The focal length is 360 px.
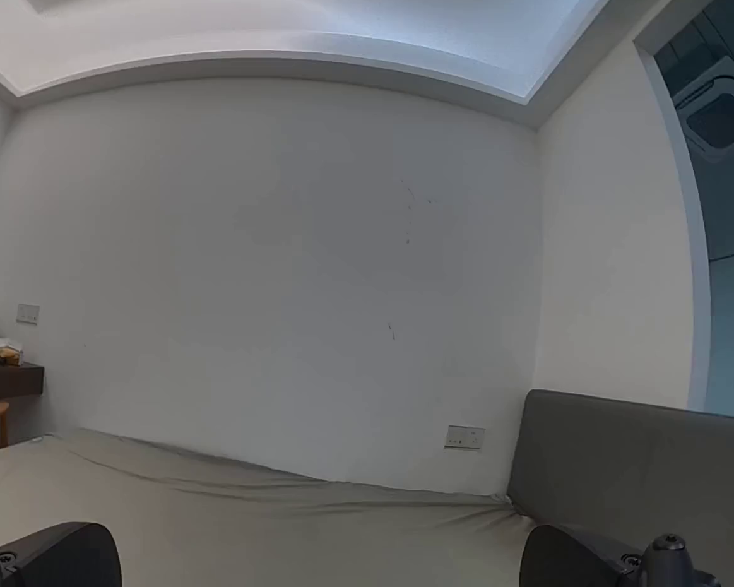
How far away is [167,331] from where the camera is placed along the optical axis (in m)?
1.349

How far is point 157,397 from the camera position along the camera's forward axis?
1.290 metres

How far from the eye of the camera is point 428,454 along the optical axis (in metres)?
1.387

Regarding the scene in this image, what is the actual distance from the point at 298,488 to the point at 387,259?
982mm

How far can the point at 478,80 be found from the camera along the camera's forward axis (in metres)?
1.654

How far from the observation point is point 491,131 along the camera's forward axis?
1717 millimetres

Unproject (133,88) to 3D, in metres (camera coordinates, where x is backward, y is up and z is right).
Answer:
(-1.551, 1.242, -1.246)

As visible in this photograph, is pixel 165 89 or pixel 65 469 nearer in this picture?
pixel 65 469

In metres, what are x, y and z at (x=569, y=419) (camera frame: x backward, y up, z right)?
(-1.109, -0.414, 0.741)

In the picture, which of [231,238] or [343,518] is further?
[231,238]

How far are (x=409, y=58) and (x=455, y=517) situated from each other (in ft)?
6.836

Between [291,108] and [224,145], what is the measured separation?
36.8 cm

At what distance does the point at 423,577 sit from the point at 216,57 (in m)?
2.231

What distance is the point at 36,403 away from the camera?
3.892 feet

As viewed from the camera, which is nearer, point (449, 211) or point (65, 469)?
point (65, 469)

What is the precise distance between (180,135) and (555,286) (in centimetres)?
188.0

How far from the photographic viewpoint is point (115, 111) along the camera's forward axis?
59.53 inches

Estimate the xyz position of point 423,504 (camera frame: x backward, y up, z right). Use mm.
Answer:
(-1191, -788, 235)

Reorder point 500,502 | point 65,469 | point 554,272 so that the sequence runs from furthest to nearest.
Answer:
point 554,272
point 500,502
point 65,469

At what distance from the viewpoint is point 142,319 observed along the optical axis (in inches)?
52.89

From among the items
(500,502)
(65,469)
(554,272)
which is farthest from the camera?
(554,272)

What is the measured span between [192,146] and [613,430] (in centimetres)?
203.2

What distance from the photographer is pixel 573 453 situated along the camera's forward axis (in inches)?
40.37
